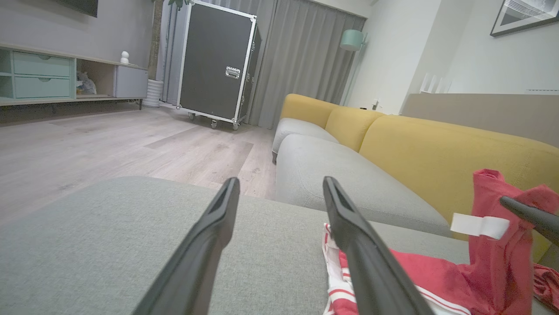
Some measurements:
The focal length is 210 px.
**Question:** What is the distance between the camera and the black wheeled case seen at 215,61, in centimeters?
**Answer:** 235.5 cm

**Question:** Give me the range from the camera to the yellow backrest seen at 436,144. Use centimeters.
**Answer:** 93.1 cm

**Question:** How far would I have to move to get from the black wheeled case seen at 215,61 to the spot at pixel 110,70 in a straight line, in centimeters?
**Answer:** 102.0 cm

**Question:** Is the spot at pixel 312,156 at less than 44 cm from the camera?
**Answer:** no

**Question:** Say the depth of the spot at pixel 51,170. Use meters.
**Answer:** 0.961 m

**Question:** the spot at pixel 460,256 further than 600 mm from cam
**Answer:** no

